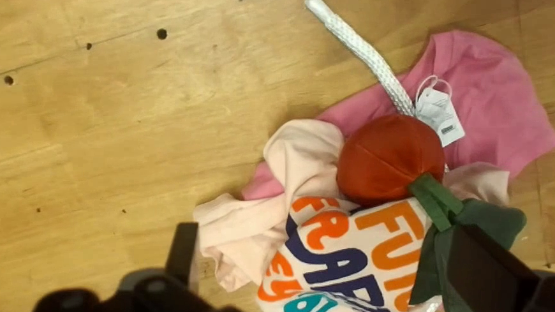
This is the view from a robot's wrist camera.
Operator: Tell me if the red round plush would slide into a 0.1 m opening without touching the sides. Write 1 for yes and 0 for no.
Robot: 1
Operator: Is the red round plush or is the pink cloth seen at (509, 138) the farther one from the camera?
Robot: The pink cloth
